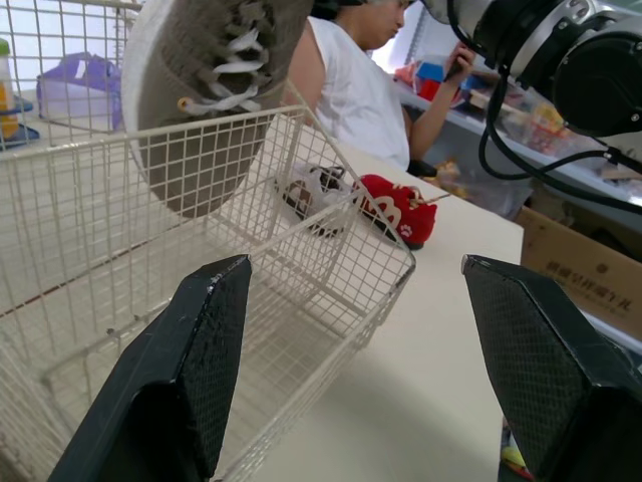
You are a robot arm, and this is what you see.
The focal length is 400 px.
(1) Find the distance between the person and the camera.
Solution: 98.5 cm, roughly.
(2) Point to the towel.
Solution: This photo doesn't show any towel.
